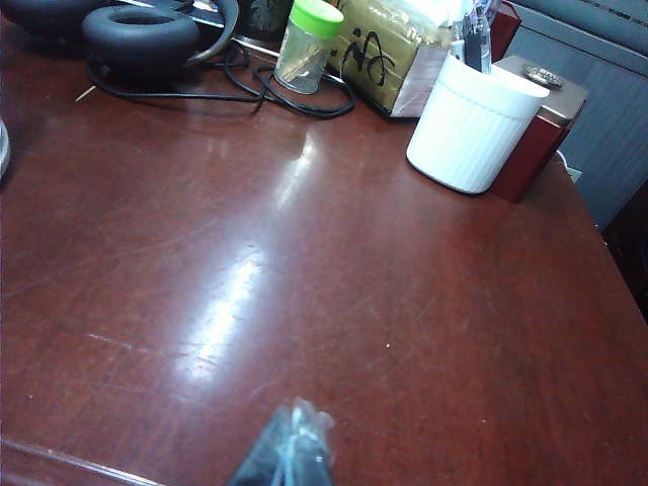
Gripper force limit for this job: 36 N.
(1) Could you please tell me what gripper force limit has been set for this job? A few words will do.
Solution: 36 N
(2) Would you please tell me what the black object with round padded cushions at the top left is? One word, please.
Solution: Headphones
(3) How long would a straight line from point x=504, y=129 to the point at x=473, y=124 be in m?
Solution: The distance separating point x=504, y=129 and the point at x=473, y=124 is roughly 0.025 meters.
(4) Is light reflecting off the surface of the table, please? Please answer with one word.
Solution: Yes
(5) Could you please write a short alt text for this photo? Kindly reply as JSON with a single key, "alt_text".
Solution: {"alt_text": "A glossy reddish-brown tabletop with assorted items, including containers and a black cable, gathered along the far edge."}
